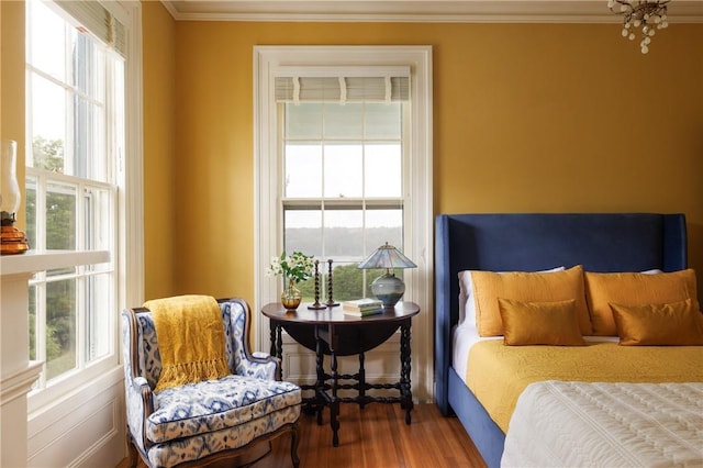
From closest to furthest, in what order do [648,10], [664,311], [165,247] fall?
1. [648,10]
2. [664,311]
3. [165,247]

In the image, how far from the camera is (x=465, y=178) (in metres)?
3.53

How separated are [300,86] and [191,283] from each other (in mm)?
1744

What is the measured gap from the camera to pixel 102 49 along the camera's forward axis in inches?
102

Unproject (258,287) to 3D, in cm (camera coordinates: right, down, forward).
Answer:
(-72, 41, 350)

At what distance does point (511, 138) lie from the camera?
353cm

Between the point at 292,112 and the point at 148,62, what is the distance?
3.51 feet

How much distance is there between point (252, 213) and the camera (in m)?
3.52

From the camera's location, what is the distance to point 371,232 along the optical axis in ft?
11.9

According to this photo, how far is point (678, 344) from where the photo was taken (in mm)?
2689

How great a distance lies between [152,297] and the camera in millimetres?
3068

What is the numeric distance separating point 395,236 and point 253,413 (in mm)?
1805

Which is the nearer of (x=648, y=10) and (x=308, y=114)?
(x=648, y=10)

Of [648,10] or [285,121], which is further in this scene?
[285,121]

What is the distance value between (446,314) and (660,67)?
2.60m

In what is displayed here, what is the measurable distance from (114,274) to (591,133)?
3555mm

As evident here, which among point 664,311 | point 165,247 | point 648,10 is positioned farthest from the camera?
point 165,247

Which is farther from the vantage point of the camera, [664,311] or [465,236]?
[465,236]

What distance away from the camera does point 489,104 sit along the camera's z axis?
11.6 ft

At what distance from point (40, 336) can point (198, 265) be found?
146 cm

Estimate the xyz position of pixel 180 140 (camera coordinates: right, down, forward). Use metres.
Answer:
(-1.32, -0.73, 3.49)

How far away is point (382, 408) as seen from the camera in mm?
3400

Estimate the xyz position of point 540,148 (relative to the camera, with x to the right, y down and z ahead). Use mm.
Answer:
(1482, -666, 3531)
